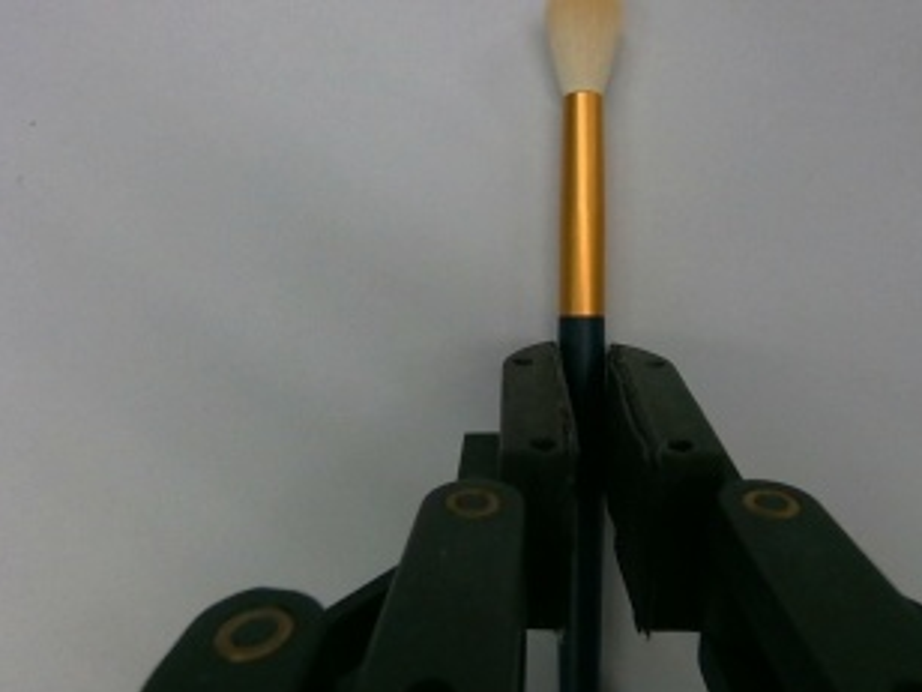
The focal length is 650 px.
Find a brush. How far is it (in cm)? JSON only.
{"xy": [588, 37], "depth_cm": 9.0}
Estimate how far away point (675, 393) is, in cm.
7.7
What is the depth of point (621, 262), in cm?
10.6
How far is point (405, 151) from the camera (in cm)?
10.6
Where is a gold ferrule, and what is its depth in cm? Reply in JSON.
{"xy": [585, 118], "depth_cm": 9.4}
